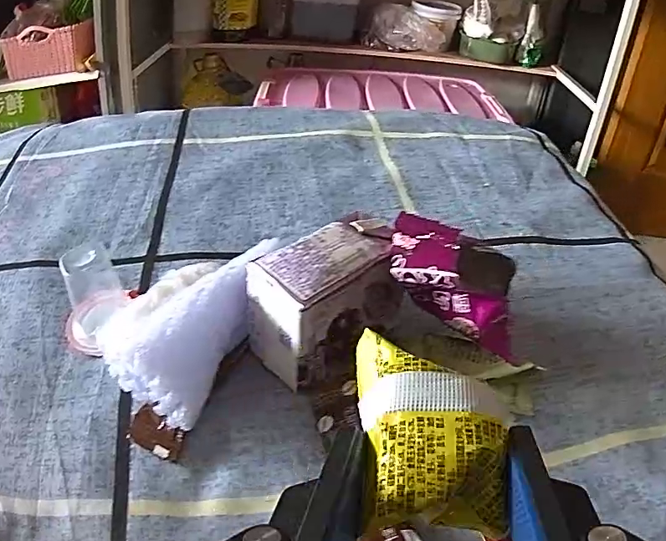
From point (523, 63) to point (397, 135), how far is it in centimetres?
93.6

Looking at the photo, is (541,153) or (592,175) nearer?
(541,153)

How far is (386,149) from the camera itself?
414 millimetres

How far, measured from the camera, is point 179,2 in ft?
3.505

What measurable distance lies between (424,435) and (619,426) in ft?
0.521

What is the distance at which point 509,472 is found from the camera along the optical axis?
0.321ft

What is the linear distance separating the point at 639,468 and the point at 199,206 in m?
0.301

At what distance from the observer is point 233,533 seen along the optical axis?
0.560ft

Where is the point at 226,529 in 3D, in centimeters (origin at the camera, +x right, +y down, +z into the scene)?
(-4.3, 9.4, 17.2)

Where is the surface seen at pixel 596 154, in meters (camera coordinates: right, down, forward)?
(0.659, -0.311, 1.171)

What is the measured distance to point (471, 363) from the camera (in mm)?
224

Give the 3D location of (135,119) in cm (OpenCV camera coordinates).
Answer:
(-18.5, -13.8, 43.6)

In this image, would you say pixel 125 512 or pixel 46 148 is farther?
pixel 46 148

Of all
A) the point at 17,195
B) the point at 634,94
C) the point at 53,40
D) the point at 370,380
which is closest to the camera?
the point at 370,380

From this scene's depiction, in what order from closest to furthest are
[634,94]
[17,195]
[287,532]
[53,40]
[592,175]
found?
[287,532], [17,195], [53,40], [634,94], [592,175]

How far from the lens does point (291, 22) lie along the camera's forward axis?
1145mm

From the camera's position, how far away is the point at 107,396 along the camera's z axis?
215 millimetres

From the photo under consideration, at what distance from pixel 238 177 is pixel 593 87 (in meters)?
1.044

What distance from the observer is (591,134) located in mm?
982

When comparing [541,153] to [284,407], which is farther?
[541,153]

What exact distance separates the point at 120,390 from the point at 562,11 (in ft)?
4.615

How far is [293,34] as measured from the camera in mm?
1173

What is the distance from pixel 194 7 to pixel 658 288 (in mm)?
1158
